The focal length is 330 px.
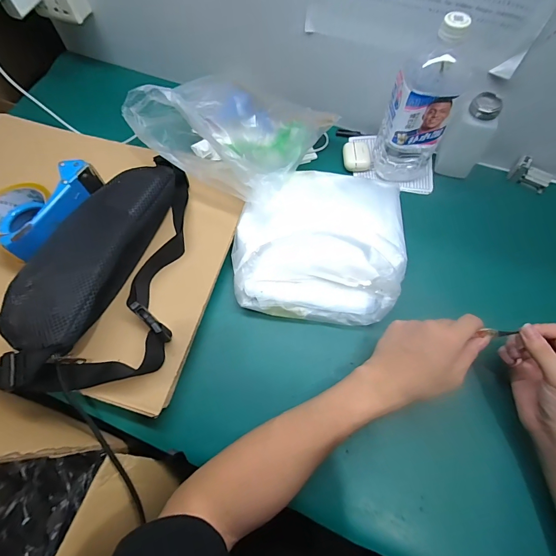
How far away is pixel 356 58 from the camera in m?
0.509

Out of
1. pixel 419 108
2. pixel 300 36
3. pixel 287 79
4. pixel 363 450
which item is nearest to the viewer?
pixel 363 450

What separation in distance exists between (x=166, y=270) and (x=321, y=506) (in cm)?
34.6

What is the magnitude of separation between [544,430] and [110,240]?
523 millimetres

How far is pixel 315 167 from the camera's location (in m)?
0.571

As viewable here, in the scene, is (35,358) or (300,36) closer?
(35,358)

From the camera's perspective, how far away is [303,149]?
1.670 feet

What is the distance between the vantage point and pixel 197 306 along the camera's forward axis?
437 mm

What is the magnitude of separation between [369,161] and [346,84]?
0.129 m

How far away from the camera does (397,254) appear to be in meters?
0.432

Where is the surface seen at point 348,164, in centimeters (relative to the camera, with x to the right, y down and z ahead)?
(11.9, -19.0, 55.9)

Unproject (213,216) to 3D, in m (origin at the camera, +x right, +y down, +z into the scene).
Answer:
(-0.097, -0.093, 0.501)

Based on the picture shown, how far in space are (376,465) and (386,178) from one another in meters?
0.431

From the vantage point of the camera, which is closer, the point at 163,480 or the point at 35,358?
the point at 35,358

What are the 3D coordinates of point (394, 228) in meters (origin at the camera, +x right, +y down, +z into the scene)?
(0.163, -0.070, 0.468)

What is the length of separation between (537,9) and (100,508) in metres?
0.750

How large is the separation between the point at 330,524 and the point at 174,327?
0.286 metres

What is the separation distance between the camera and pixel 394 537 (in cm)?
35.6

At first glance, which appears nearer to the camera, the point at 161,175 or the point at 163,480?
the point at 163,480

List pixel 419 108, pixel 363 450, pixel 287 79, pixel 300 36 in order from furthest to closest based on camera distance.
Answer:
pixel 287 79 → pixel 300 36 → pixel 419 108 → pixel 363 450

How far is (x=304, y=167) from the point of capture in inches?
22.67

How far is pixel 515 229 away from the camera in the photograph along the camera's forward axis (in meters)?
0.570

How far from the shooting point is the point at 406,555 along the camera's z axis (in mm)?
351
